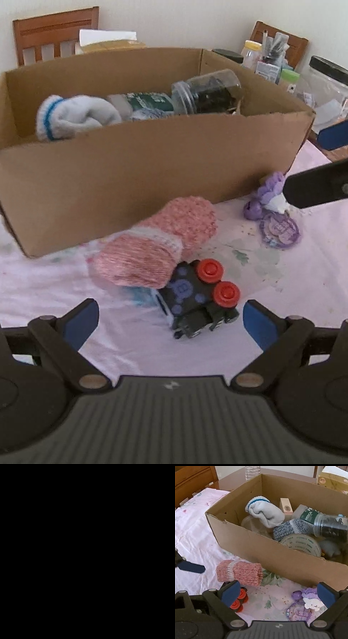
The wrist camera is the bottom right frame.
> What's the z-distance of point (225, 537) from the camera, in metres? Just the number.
0.276
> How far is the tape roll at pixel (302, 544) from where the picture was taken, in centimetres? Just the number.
28.3
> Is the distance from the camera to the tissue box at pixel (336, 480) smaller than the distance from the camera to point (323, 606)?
Nope
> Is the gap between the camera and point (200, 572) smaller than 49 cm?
Yep
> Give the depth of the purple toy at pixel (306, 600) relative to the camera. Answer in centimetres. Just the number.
21.7
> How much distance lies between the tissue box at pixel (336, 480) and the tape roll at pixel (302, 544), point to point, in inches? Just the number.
12.6
